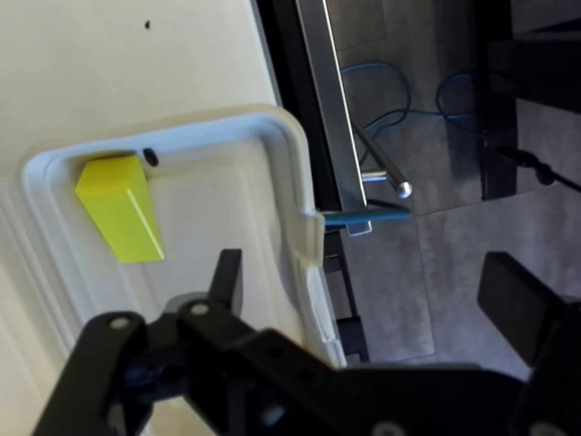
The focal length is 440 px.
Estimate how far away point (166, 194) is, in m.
0.256
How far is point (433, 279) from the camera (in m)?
1.327
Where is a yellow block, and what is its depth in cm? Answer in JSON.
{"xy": [112, 189], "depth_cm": 22.7}
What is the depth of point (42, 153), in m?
0.213
